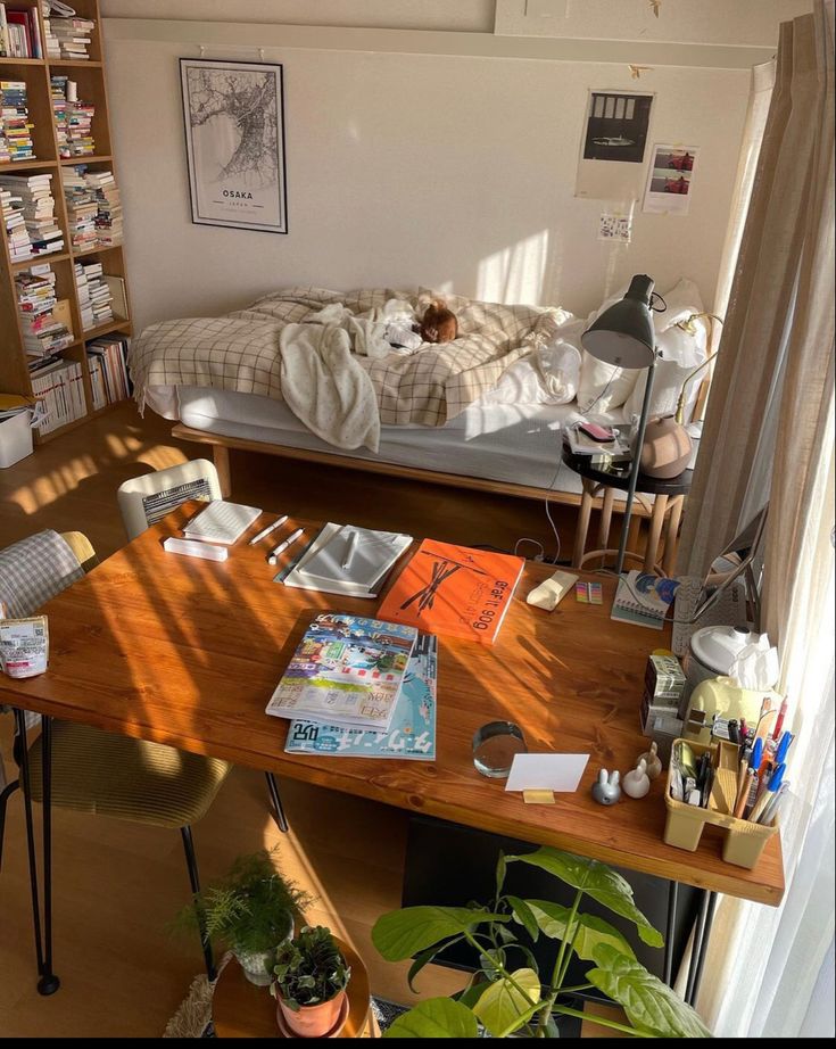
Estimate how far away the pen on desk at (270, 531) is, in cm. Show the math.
Opposite edges: (250, 544), (287, 516)
Real size ~ 11.3 cm
Size in pixels = sqrt((287 - 250)**2 + (544 - 516)**2) = 46 px
Focal length ~ 840 px
Depth = focal length * real size / size in pixels = 840 * 11.3 / 46 = 206.3 cm
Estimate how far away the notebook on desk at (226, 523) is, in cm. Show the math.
Opposite edges: (183, 534), (261, 510)
Real size ~ 19.5 cm
Size in pixels = sqrt((261 - 183)**2 + (534 - 510)**2) = 82 px
Depth = focal length * real size / size in pixels = 840 * 19.5 / 82 = 199.8 cm
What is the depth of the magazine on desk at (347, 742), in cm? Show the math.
Opposite edges: (287, 729), (436, 729)
Real size ~ 24.7 cm
Size in pixels = 436 - 287 = 149 px
Depth = focal length * real size / size in pixels = 840 * 24.7 / 149 = 139.2 cm
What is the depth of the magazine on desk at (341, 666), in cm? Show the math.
Opposite edges: (285, 667), (401, 690)
Real size ~ 21.4 cm
Size in pixels = sqrt((401 - 285)**2 + (690 - 667)**2) = 118 px
Depth = focal length * real size / size in pixels = 840 * 21.4 / 118 = 152.3 cm
